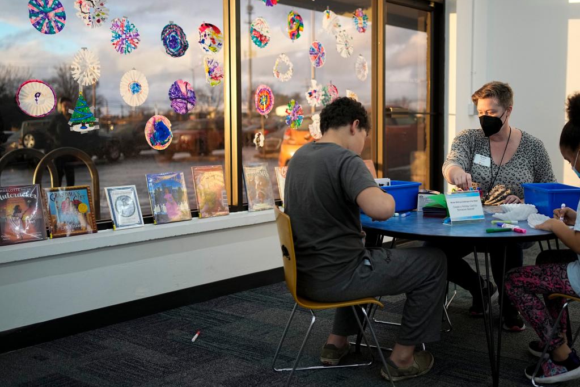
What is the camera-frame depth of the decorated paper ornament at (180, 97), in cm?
441.8
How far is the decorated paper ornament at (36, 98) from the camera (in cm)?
364.6
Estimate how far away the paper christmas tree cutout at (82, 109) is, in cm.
385.9
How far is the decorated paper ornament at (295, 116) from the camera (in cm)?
526.6
